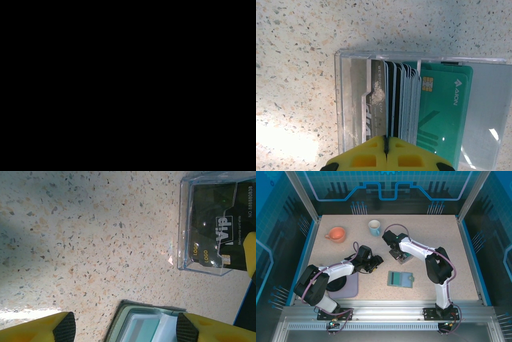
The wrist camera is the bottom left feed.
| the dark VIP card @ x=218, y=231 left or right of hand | Right |
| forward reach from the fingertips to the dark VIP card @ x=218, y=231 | 113 mm |
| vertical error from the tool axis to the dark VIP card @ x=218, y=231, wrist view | Up 8 mm |
